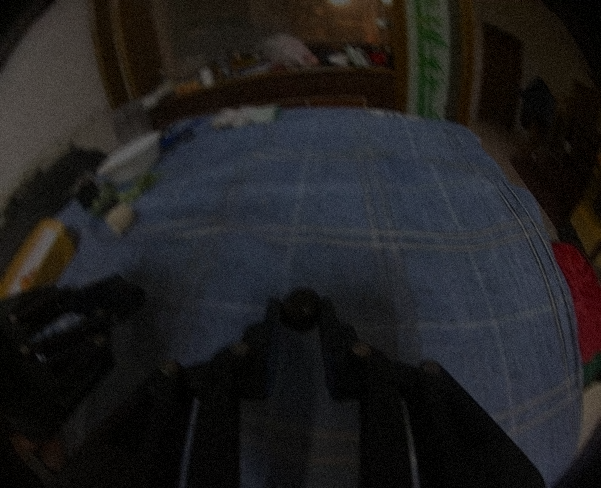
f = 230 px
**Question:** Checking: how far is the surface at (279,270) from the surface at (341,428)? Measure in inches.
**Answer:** About 4.6 in.

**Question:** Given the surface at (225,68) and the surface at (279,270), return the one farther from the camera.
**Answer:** The surface at (225,68) is more distant.

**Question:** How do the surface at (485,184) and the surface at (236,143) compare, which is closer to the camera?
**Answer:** The surface at (485,184), it seems.

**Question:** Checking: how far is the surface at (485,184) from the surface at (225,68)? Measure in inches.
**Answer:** It comes to 40.3 in.

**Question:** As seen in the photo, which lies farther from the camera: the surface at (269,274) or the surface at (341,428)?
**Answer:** I'd go with the surface at (269,274).

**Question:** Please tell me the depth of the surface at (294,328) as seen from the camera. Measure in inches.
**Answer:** 4.3 in.

